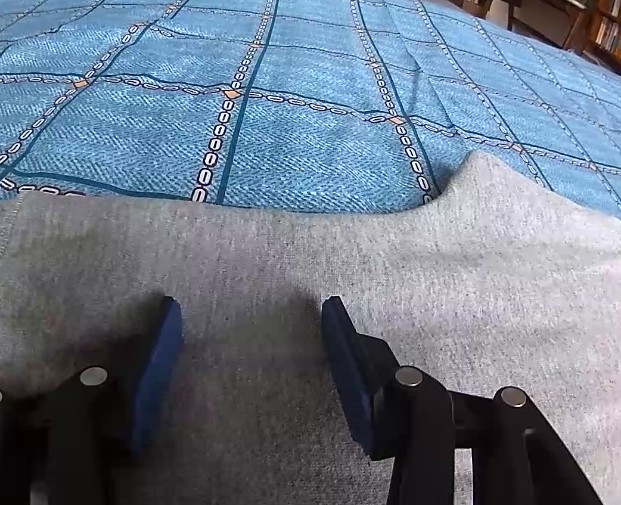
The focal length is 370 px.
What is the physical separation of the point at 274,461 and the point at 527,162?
30.6 centimetres

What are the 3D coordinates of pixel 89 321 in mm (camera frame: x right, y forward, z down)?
(-63, 90, 22)

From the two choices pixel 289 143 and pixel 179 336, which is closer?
pixel 179 336

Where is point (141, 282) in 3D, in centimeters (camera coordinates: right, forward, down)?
(-5.2, 10.4, 1.0)

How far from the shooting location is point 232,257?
0.403 feet

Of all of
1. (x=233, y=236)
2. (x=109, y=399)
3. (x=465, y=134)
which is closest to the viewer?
(x=109, y=399)

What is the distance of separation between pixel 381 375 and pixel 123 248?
0.284 feet

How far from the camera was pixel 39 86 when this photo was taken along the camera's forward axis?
0.208 meters

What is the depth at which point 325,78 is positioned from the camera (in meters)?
0.297

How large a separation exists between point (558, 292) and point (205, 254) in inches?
6.64

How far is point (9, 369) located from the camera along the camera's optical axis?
0.234ft

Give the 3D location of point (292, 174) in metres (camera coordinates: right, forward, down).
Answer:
(-0.010, 0.199, -0.043)

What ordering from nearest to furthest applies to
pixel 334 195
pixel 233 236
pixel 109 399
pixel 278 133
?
pixel 109 399, pixel 233 236, pixel 334 195, pixel 278 133

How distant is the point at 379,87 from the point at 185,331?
29.1 centimetres

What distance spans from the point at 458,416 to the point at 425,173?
179 millimetres

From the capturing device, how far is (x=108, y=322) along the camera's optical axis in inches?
3.65

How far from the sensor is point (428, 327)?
133 millimetres

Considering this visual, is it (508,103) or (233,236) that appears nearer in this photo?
(233,236)

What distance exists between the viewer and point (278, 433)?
9.5cm

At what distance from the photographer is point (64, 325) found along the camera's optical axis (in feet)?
0.284

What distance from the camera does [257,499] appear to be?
82mm

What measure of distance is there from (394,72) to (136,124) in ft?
0.881

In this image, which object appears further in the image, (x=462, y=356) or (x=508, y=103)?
(x=508, y=103)
